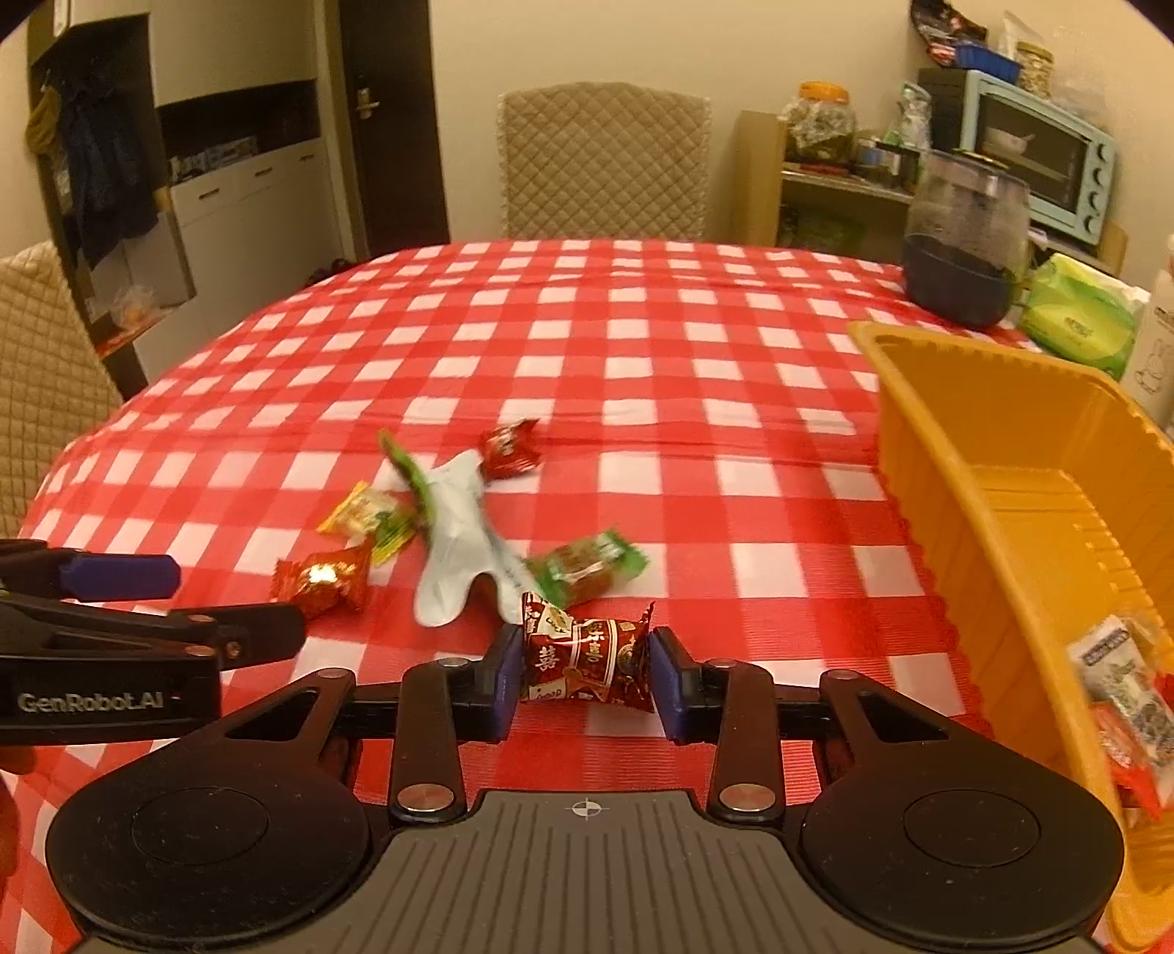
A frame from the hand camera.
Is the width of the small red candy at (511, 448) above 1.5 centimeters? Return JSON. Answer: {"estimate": true}
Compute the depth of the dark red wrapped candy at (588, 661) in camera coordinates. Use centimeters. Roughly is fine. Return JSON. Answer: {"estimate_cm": 14}
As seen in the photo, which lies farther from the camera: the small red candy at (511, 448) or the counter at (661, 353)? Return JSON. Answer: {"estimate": "counter"}
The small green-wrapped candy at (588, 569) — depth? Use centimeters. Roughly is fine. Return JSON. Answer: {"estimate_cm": 20}
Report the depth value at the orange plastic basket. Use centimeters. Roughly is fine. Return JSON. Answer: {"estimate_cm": 15}
